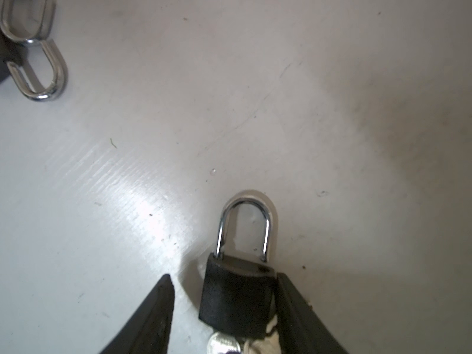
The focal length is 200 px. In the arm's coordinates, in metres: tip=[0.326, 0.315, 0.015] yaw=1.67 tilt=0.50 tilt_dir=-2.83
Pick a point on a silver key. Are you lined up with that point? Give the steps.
Silver key: pixel (222, 343)
Where the gripper would land: (222, 285)
Gap right in the picture ≈ -0.001 m
Gap up in the picture ≈ -0.031 m
Picture right, in the arm's axes = (cos(yaw), sin(yaw)) = (cos(1.67), sin(1.67)) = (-0.099, 0.995)
Picture up, in the arm's axes = (-sin(yaw), cos(yaw)) = (-0.995, -0.099)
Move = gap right × picture right + gap up × picture up = -0.001 × (-0.099, 0.995) + (-0.031) × (-0.995, -0.099) = (0.031, 0.002) m
New position = tip + move = (0.326, 0.315) + (0.031, 0.002) = (0.357, 0.317) m
Length of the move = √(0.031² + 0.002²) = 0.031 m
Lined up (within 0.02 m)? 0.031 ≥ 0.02, so no
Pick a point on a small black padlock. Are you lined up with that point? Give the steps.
Small black padlock: pixel (236, 294)
Where the gripper would land: (222, 285)
Gap right in the picture ≈ 0.006 m
Gap up in the picture ≈ -0.002 m
Picture right, in the arm's axes = (cos(yaw), sin(yaw)) = (cos(1.67), sin(1.67)) = (-0.099, 0.995)
Picture up, in the arm's axes = (-sin(yaw), cos(yaw)) = (-0.995, -0.099)
Move = gap right × picture right + gap up × picture up = 0.006 × (-0.099, 0.995) + (-0.002) × (-0.995, -0.099) = (0.001, 0.006) m
New position = tip + move = (0.326, 0.315) + (0.001, 0.006) = (0.327, 0.321) m
Length of the move = √(0.001² + 0.006²) = 0.006 m
Lined up (within 0.02 m)? 0.006 < 0.02, so yes
